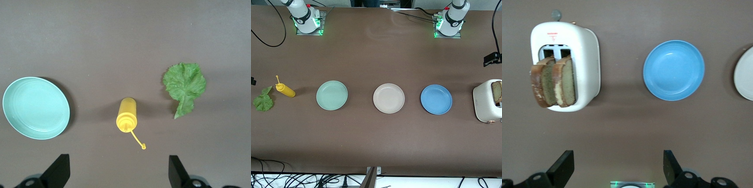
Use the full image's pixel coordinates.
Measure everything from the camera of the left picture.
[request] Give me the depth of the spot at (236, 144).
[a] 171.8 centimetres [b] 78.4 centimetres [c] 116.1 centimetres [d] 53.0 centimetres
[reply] [d]
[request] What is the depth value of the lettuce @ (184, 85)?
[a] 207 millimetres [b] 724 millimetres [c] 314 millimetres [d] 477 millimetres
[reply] [d]
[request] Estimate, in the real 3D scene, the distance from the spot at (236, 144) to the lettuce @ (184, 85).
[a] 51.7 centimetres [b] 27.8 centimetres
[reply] [b]
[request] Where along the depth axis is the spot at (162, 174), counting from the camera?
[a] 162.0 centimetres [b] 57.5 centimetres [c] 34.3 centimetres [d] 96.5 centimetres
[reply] [b]
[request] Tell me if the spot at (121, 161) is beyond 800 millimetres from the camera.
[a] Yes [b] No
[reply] [b]
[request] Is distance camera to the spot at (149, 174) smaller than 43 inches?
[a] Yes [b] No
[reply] [a]
